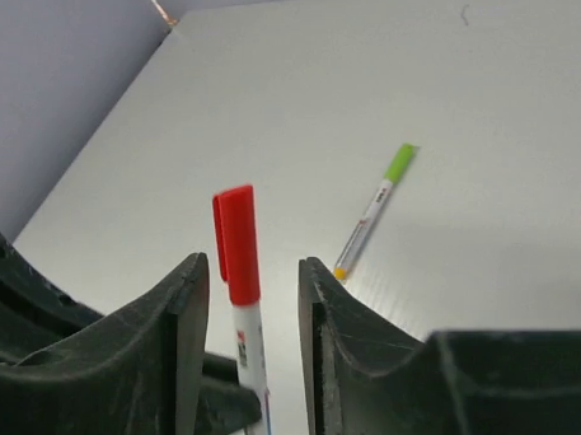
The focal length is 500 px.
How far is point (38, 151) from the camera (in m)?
0.73
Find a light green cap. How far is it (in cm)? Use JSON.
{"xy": [404, 154], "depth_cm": 45.0}
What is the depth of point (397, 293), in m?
0.39
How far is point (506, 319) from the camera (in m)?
0.34
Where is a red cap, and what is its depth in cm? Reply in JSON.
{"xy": [234, 221], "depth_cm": 16.1}
